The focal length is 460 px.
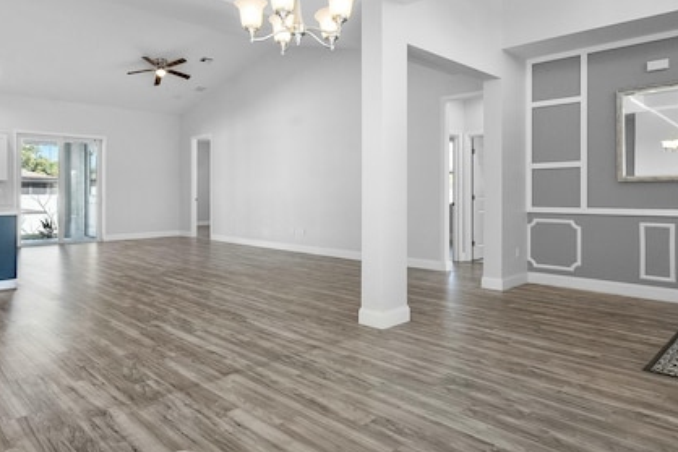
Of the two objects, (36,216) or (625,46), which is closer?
(625,46)

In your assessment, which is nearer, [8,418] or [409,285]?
[8,418]

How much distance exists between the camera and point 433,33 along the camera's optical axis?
14.4ft

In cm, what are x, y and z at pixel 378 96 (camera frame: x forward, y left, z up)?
(390, -32, 111)

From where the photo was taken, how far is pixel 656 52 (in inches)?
199

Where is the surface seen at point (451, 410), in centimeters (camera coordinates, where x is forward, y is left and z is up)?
(254, -56, -94)

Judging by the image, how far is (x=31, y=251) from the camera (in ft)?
26.1

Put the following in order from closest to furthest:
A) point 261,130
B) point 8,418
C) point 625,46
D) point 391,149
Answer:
point 8,418 < point 391,149 < point 625,46 < point 261,130

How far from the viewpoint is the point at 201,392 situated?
2616mm

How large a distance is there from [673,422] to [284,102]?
7.21 meters

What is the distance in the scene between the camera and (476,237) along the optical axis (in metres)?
7.74

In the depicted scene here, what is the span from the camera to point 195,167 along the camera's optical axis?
10602mm

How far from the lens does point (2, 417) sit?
2238 millimetres

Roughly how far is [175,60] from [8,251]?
435 centimetres

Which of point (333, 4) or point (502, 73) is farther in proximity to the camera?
point (502, 73)

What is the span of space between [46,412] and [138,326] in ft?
4.94

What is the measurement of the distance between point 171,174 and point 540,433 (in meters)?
10.0

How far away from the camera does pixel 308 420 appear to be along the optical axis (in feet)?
7.76

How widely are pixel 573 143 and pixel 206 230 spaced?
8991 mm

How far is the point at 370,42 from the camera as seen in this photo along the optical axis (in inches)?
154

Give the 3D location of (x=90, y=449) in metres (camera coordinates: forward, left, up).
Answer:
(2.02, 1.10, -0.98)

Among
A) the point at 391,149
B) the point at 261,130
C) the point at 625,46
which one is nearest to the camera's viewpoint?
the point at 391,149

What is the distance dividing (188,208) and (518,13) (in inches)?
318
